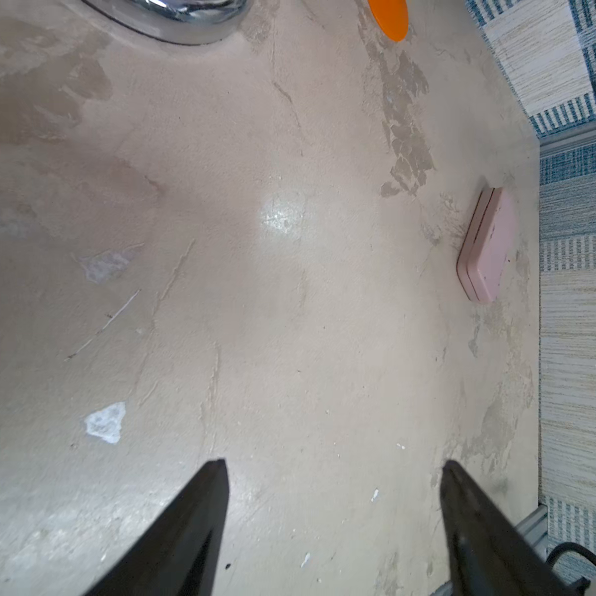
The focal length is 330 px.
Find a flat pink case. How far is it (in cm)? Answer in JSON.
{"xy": [488, 242], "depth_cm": 42.7}
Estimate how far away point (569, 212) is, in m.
0.73
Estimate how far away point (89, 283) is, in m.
0.15
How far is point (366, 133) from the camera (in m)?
0.31
